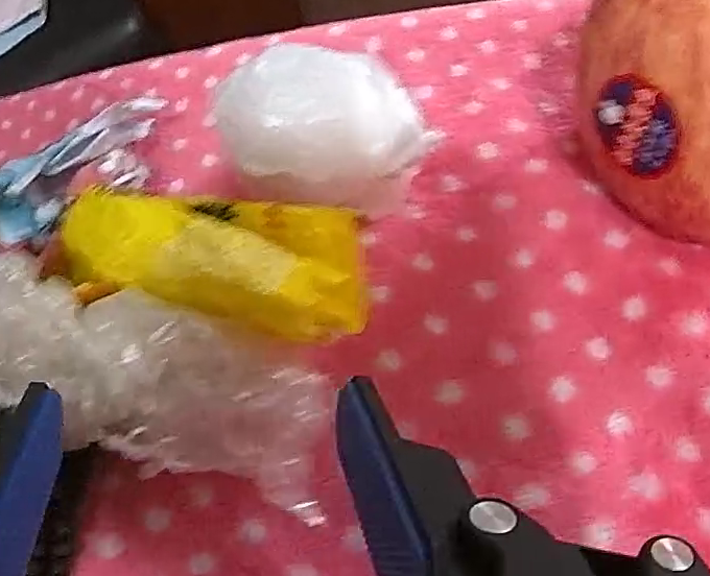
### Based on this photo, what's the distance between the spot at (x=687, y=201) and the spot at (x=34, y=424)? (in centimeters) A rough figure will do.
My estimate is 16 centimeters.

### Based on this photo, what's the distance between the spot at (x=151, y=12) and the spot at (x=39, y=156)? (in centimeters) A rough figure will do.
My estimate is 58 centimeters.

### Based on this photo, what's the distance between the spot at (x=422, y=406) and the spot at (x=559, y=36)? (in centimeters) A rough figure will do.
My estimate is 15 centimeters.

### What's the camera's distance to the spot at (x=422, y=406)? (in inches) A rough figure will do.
It's about 7 inches away.

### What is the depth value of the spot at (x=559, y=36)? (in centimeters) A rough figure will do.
It's about 22 centimeters away.

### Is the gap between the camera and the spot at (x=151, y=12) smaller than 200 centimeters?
Yes.

